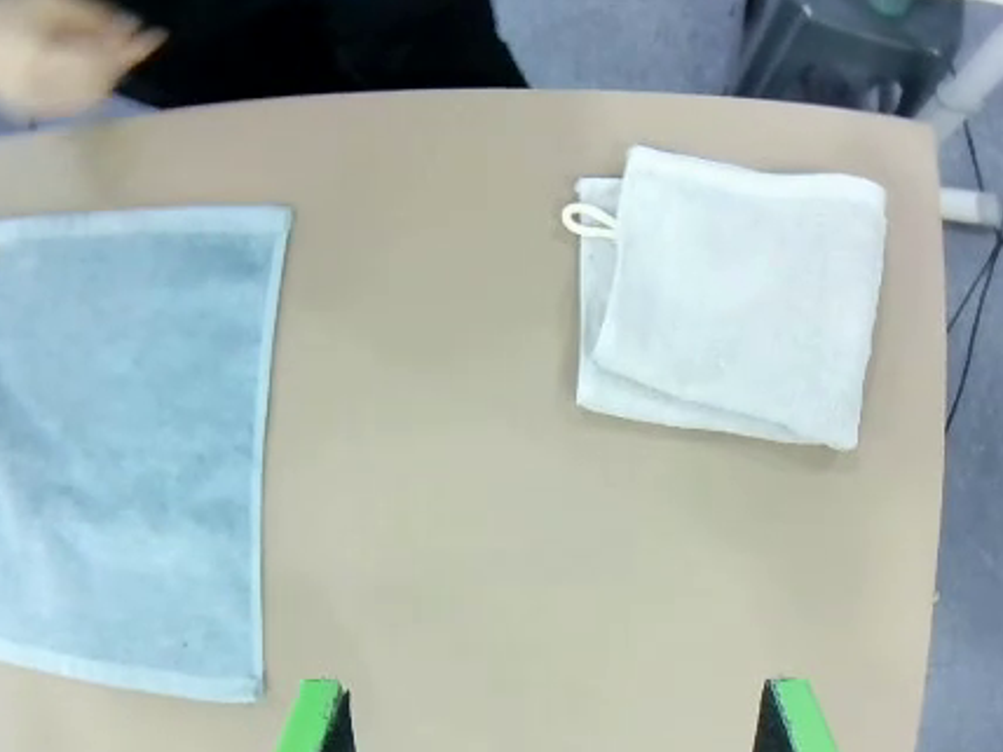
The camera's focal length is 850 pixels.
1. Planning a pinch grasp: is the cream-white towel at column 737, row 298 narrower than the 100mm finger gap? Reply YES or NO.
NO
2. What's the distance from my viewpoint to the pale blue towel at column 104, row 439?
approximately 563mm
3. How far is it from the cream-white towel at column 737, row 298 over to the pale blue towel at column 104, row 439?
approximately 446mm
